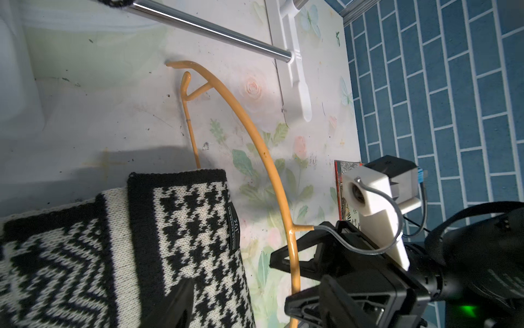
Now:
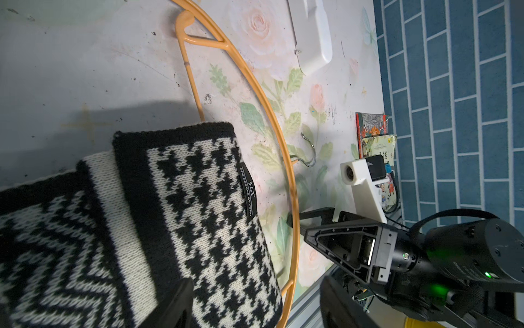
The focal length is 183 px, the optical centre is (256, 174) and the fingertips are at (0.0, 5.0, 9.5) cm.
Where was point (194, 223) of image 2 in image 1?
[183, 253]
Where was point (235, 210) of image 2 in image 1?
[220, 244]
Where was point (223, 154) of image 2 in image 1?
[214, 195]
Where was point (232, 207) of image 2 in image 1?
[217, 240]
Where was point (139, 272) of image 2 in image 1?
[130, 293]
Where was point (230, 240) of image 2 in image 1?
[212, 270]
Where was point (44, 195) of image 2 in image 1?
[67, 220]
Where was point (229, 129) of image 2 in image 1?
[222, 175]
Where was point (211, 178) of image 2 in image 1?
[203, 215]
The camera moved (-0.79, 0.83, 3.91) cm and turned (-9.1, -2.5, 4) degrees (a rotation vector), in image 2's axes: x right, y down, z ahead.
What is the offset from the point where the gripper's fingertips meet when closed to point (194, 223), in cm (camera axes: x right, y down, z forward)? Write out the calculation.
Same point in image 1: (183, 253)
Lens distortion: small
Corrected for the turn = (183, 253) rotated by (9.1, 2.5, -4) degrees = (200, 224)
Shift in x = 200 − 194 = 6 px, too small to triangulate
Depth ≈ 15.6 cm
Right of the camera ≈ -5.3 cm
Down from the camera ≈ 3.9 cm
From the fingertips = (right, down, depth) − fingertips = (-5.3, 3.9, 15.6) − (0.0, 5.0, 9.5) = (-5.3, -1.1, 6.1) cm
Between the fingers? no
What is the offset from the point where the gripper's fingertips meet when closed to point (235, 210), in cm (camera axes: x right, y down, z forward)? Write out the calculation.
Same point in image 1: (220, 244)
Lens distortion: small
Corrected for the turn = (220, 244) rotated by (9.1, 2.5, -4) degrees = (233, 214)
Shift in y = 214 − 210 = 4 px, too small to triangulate
Depth ≈ 17.9 cm
Right of the camera ≈ -2.1 cm
Down from the camera ≈ 3.3 cm
From the fingertips = (right, down, depth) − fingertips = (-2.1, 3.3, 17.9) − (0.0, 5.0, 9.5) = (-2.1, -1.7, 8.4) cm
Between the fingers? no
